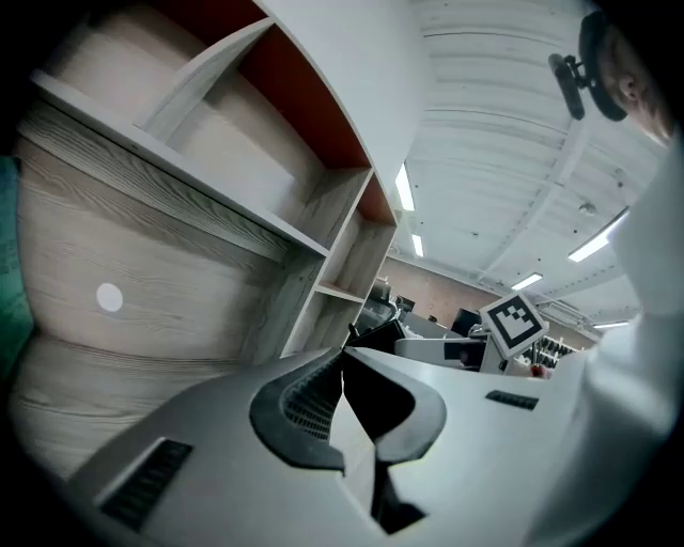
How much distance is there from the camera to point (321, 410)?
77 millimetres

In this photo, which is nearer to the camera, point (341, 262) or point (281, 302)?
point (281, 302)

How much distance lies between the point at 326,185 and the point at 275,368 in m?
0.37

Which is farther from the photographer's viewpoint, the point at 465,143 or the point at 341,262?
the point at 465,143

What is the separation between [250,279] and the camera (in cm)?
31.8

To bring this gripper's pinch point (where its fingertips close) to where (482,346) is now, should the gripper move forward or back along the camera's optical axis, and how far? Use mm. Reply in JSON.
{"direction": "forward", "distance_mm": 23}

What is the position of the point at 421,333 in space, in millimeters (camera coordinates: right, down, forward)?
(1141, 874, 2027)

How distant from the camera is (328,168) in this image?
0.36 metres

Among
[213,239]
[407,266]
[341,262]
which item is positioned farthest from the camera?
[407,266]

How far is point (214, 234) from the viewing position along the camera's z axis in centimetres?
23.2

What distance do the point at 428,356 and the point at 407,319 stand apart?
2.30 m

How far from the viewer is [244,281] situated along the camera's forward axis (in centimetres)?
30.8

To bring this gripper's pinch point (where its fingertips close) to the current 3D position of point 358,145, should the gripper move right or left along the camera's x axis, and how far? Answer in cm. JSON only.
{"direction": "right", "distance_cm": 2.7}

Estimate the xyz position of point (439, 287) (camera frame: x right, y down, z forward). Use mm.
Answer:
(3167, 523, 4619)

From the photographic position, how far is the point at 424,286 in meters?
4.85

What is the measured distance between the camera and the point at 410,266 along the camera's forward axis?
5249 millimetres

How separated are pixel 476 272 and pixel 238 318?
5.39 metres

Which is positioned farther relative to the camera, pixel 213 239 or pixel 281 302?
pixel 281 302

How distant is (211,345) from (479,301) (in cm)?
582.6

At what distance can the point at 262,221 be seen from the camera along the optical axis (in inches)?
7.93

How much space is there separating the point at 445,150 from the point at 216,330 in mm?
2461

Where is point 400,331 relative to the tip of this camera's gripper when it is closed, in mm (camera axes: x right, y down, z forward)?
(74, 29, 94)

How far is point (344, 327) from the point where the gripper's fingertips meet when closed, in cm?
41.4

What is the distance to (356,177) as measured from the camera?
0.31 m

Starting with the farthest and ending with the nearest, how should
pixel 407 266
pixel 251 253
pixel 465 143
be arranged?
pixel 407 266 → pixel 465 143 → pixel 251 253

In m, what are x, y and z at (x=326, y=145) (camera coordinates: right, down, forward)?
(-0.028, -0.264, 0.286)

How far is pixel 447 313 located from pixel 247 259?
546.4 cm
